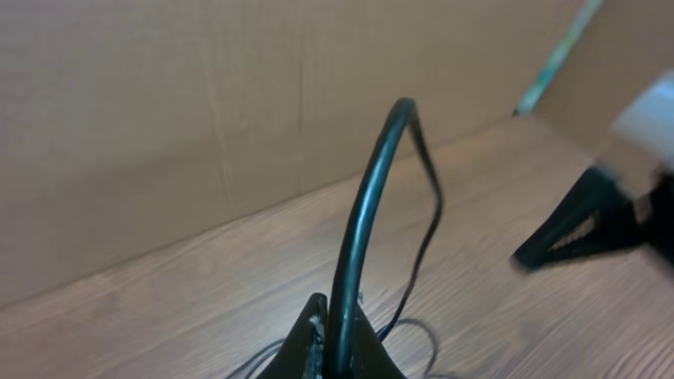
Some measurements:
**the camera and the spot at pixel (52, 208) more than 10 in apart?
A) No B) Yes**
B) Yes

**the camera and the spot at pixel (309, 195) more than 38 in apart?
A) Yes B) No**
B) No

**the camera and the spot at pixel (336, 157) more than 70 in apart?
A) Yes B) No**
B) No

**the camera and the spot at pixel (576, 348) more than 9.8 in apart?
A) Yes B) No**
A) Yes

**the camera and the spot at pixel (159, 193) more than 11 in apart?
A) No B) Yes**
B) Yes

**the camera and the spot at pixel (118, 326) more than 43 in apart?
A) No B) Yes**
A) No

